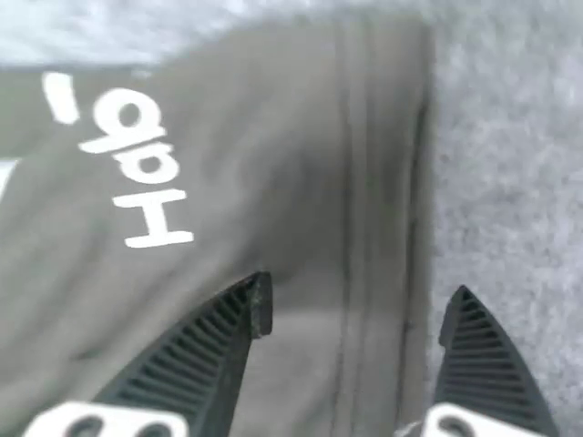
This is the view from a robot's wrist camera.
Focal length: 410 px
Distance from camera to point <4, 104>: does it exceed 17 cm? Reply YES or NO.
NO

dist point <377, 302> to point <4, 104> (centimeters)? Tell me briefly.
Just about 12.7 cm.

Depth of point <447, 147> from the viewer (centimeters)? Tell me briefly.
12.1 cm, roughly.

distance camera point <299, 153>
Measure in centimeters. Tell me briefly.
12.0 cm from the camera.

